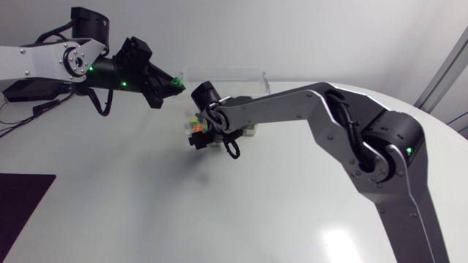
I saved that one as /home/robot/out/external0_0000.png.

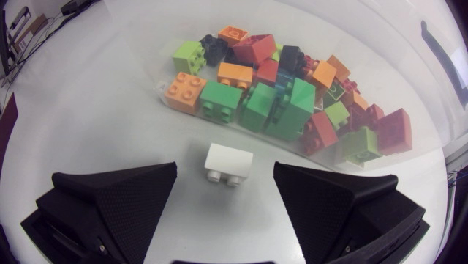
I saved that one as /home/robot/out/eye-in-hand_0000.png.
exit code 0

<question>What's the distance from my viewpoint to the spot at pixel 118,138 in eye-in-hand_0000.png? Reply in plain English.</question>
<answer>Along the camera's viewing axis, the spot at pixel 118,138 in eye-in-hand_0000.png is 14.6 centimetres out.</answer>
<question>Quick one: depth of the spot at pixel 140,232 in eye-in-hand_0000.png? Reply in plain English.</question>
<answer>The camera is separated from the spot at pixel 140,232 in eye-in-hand_0000.png by 5.5 centimetres.</answer>
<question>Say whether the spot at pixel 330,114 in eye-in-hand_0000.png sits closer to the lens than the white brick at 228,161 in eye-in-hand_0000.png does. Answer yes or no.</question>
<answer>Yes</answer>
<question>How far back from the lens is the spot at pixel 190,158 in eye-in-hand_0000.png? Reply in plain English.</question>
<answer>In camera coordinates, the spot at pixel 190,158 in eye-in-hand_0000.png has a depth of 14.4 centimetres.</answer>
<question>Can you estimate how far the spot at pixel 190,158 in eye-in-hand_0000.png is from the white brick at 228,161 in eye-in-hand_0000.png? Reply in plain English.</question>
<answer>Measured in 3D, the distance from the white brick at 228,161 in eye-in-hand_0000.png to the spot at pixel 190,158 in eye-in-hand_0000.png is 4.6 centimetres.</answer>
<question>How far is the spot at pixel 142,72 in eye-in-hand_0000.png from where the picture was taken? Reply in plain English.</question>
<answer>The spot at pixel 142,72 in eye-in-hand_0000.png lies at roughly 18.8 centimetres from the camera.</answer>
